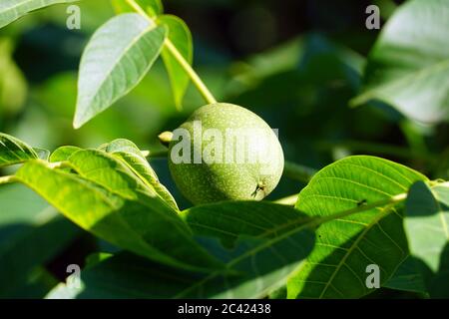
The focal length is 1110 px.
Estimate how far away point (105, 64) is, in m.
0.461
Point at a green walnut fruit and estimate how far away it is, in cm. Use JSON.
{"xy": [224, 156], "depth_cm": 45.2}
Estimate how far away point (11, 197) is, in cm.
64.7
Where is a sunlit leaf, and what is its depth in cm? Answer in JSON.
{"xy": [116, 208], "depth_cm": 36.3}
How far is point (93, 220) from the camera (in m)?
0.364
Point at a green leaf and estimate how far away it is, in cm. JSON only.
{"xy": [244, 257], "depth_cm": 38.5}
